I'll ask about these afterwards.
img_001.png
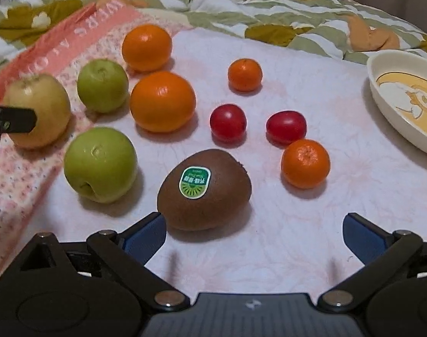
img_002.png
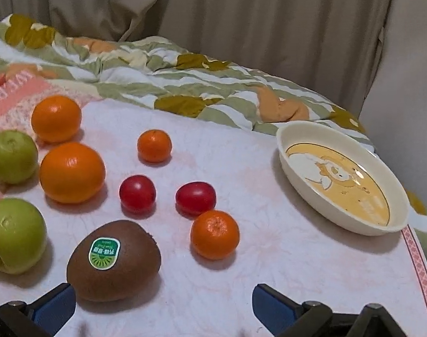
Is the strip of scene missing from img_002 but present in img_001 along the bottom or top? bottom
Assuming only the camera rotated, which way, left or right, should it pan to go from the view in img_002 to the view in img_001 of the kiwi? left
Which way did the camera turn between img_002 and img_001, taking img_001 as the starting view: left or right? right
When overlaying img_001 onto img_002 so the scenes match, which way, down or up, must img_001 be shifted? down
